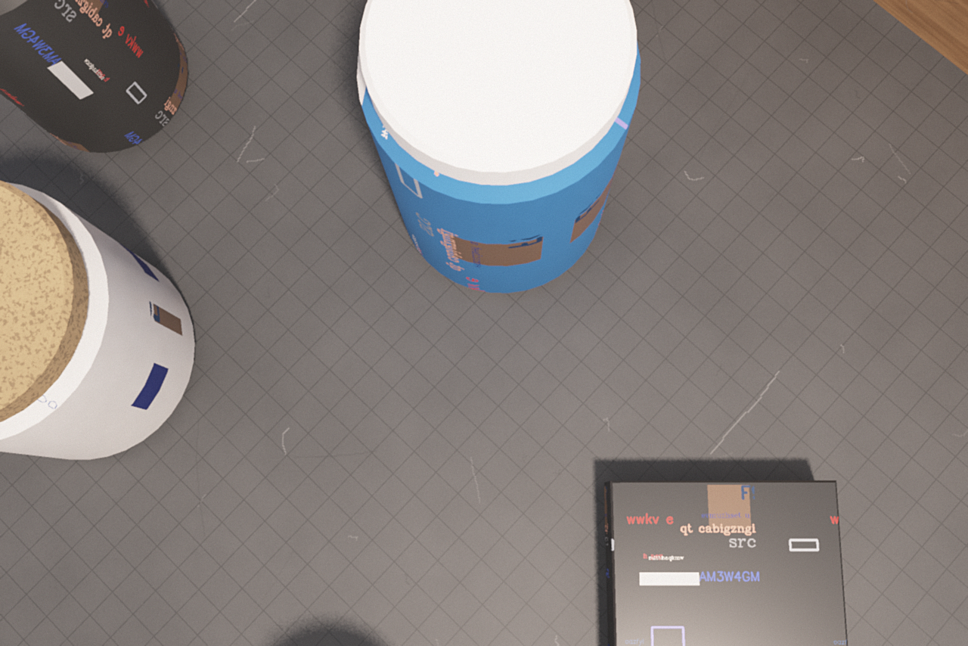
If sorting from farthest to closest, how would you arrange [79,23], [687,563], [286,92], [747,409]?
1. [286,92]
2. [747,409]
3. [687,563]
4. [79,23]

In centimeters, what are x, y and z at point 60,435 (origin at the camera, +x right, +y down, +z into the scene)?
(-14.7, 3.9, 33.3)

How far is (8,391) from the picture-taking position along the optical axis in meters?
0.292

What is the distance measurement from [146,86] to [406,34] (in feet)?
0.543

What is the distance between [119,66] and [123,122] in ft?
0.116

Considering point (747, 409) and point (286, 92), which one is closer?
point (747, 409)

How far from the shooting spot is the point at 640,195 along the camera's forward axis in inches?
16.40

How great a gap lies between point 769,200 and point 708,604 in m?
0.172

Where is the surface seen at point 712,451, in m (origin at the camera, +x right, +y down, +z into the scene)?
(0.093, 0.053, 0.395)

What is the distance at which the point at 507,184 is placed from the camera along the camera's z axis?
0.279m

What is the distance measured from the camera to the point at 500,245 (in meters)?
0.331

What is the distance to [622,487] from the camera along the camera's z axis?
0.367 m

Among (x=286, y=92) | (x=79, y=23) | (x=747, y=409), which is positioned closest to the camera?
(x=79, y=23)

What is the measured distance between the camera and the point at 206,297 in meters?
0.413

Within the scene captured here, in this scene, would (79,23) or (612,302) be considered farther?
(612,302)

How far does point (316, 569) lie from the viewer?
0.390 m

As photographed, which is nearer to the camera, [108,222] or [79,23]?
[79,23]

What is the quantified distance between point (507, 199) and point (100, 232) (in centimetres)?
15.7

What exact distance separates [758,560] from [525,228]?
156 millimetres

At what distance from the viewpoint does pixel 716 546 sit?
0.362 m

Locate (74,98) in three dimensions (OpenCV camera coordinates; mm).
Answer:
(-157, -86, 370)

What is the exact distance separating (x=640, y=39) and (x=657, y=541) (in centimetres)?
21.9

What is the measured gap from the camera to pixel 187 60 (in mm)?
434
